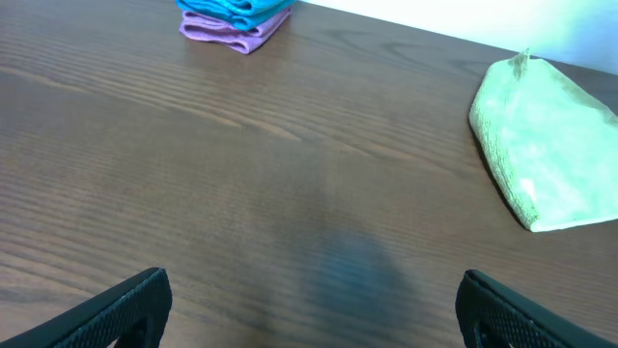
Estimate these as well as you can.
**Question:** How far must the end effector move forward until its tips are level with the purple cloth seen at x=203, y=28, in m? Just the number.
**Answer:** 0.377

**Question:** Give the two-axis move, ignoring depth, that centers the gripper on the purple cloth seen at x=203, y=28. (Unit: m) Just the number. Count left and down as positive.
**Answer:** (0.141, -0.064)

